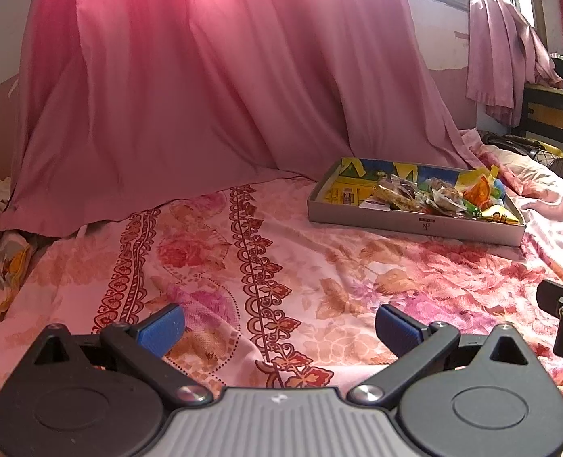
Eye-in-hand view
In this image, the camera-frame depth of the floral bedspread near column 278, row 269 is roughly 357 mm.
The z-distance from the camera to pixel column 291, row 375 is 193 mm.
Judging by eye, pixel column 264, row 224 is 438 mm from the camera.
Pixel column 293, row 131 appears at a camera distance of 667 mm.
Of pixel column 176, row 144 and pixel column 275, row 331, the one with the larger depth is pixel column 176, row 144.
